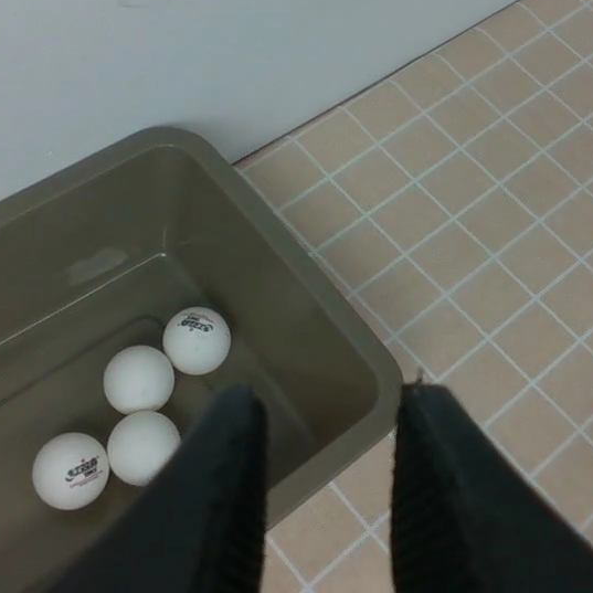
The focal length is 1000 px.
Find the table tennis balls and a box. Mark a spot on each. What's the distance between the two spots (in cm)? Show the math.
Table tennis balls: at (72, 469), depth ~ 52.9 cm
Box: at (331, 318), depth ~ 53.7 cm
Difference across the image ~ 15.9 cm
Depth difference = 53.7 - 52.9 = 0.8 cm
Total distance = sqrt(difference across the image**2 + depth difference**2) = sqrt(15.9**2 + 0.8**2) = 15.9 cm
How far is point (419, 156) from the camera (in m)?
0.718
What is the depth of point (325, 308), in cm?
53.9
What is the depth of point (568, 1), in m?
0.824
